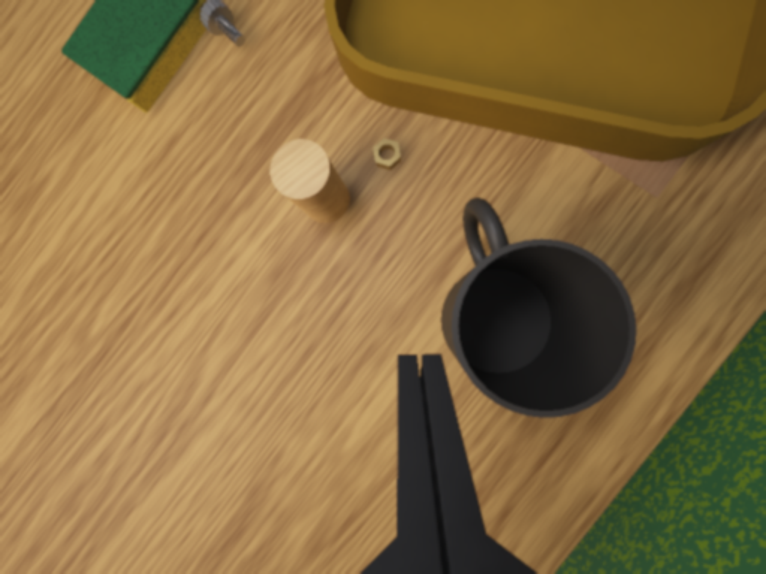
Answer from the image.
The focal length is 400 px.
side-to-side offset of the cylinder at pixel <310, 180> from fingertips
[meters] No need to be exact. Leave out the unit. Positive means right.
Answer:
-0.05
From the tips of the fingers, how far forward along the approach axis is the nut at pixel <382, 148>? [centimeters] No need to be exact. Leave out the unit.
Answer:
23
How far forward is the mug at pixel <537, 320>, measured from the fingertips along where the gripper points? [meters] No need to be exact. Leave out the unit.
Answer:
0.14
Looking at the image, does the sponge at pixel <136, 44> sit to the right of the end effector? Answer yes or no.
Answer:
No.
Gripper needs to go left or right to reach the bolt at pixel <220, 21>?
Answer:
left
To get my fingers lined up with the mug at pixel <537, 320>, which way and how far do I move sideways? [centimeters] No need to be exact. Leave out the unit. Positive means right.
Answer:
+10
